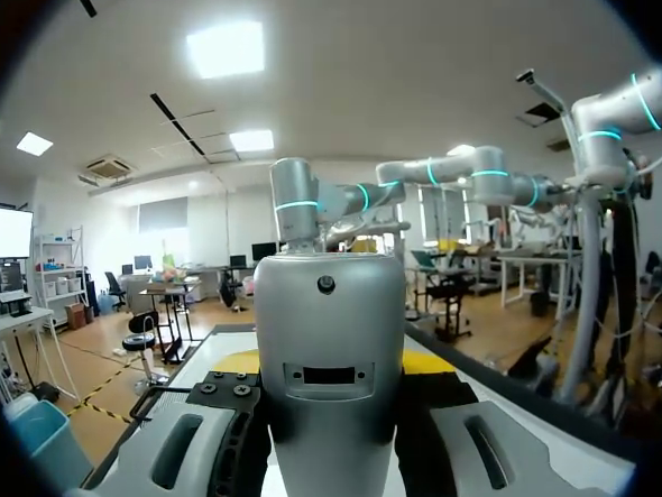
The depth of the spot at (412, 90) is 2.04 metres.
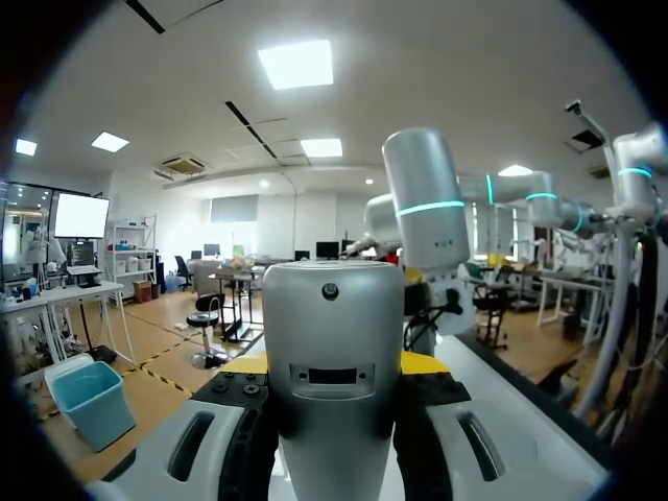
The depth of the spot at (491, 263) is 3.79 metres.
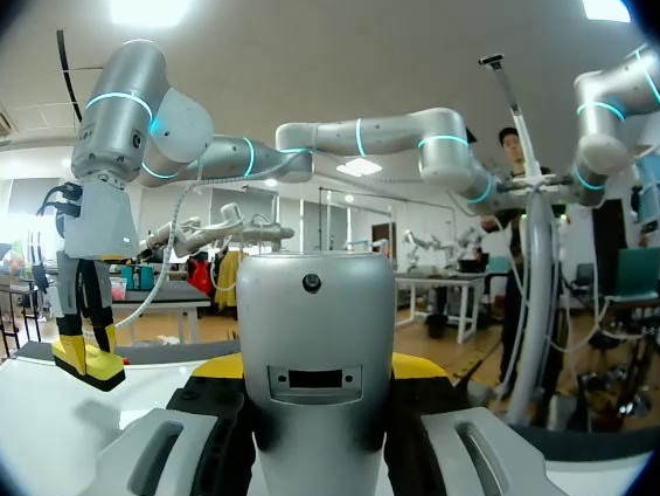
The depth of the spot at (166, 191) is 3.59 metres.
